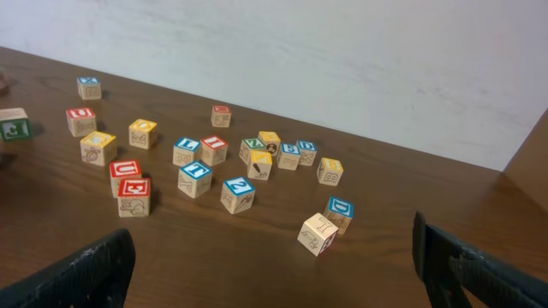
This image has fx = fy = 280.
Is the pale yellow-faced cube at [143, 133]'s pixel x-coordinate less than half the image width?
Yes.

Does the pale yellow-faced cube at [143, 133] lie within pixel columns width / 2 to width?
No.

